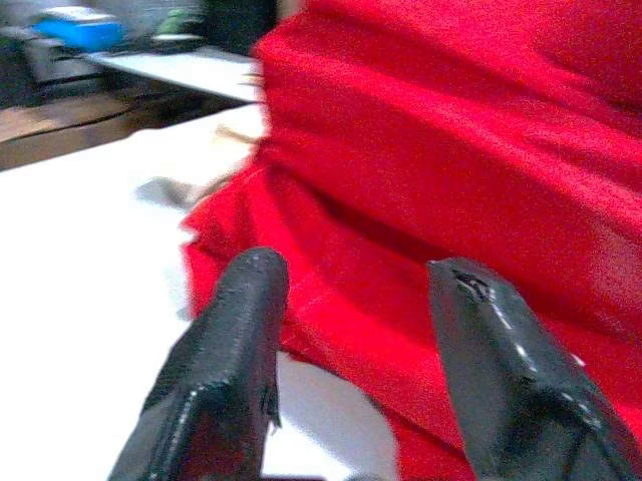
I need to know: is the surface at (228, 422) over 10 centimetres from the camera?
no
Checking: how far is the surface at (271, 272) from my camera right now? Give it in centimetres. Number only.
8.9
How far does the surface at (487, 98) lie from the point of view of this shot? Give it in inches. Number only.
6.8
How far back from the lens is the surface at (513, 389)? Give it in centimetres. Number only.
6.2
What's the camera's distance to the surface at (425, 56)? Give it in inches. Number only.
7.3
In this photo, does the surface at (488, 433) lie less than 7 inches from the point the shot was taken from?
yes
